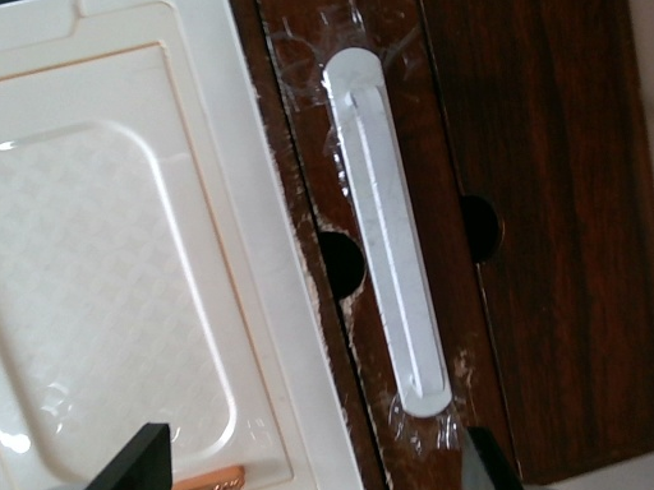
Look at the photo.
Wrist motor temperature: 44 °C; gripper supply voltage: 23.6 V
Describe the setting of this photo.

It shows dark brown wooden panels next to a shiny white plastic tray-like object.

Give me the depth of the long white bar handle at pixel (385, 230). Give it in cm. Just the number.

25.1

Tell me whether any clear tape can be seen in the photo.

Yes, there is clear tape in the photo.

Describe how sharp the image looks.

Slightly soft and grainy

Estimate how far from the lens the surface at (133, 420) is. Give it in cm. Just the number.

30.1

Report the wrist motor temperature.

44 °C

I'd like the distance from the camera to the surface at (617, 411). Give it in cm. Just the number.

30.9

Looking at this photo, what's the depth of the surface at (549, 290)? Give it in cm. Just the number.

28.9

